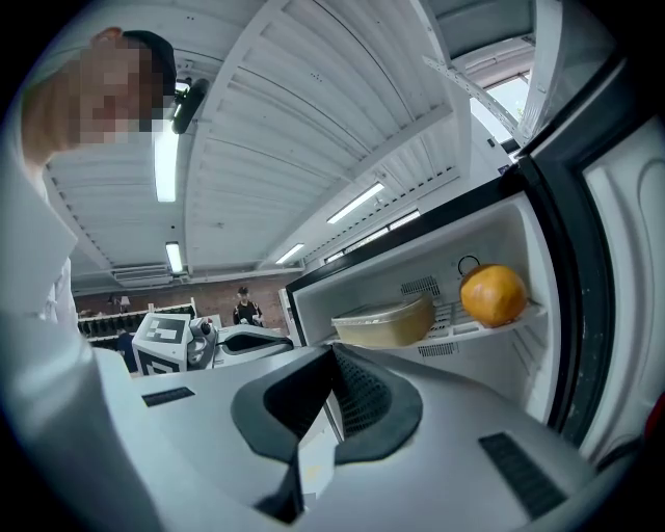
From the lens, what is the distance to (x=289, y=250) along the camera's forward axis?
384.8 cm

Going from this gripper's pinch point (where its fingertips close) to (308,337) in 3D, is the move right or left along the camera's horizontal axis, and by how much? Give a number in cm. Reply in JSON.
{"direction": "left", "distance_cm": 4.5}

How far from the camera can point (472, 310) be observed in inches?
4.93

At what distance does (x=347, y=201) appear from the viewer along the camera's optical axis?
2.69 meters

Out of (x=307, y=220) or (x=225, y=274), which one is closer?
(x=307, y=220)

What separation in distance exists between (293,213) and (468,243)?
2985 millimetres

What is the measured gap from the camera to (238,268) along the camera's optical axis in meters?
3.99

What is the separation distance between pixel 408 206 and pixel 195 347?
4022 millimetres

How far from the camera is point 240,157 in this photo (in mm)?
1412

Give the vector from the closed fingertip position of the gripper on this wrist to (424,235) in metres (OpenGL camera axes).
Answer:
(0.104, 0.085, -0.046)

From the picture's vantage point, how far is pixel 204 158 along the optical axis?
1203 millimetres

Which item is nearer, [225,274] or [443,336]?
[443,336]

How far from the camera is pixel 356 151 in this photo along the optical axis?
6.077 feet

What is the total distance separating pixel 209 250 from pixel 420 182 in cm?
489.8

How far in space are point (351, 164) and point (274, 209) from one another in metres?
1.48

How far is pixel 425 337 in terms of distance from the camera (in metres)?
0.17

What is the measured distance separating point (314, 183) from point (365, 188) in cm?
87.1

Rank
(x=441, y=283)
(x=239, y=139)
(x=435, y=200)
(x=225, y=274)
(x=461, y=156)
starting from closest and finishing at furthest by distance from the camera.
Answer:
(x=441, y=283)
(x=239, y=139)
(x=461, y=156)
(x=435, y=200)
(x=225, y=274)

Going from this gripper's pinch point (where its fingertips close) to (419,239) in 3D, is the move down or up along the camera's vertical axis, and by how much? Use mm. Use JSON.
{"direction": "up", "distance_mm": 81}

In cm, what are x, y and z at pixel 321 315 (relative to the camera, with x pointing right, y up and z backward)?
(-2.6, -11.1, -33.6)

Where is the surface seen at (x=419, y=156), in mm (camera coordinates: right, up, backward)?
(1451, 1842, -2151)

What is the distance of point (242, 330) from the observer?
206mm

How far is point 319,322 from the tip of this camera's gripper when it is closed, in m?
0.23

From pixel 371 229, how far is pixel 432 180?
185.4cm

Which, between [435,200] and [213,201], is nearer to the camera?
[213,201]

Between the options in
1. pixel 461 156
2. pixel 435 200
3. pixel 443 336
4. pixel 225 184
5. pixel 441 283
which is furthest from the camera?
pixel 435 200

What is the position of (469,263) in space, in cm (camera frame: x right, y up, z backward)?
(28.0, 0.3, -26.5)
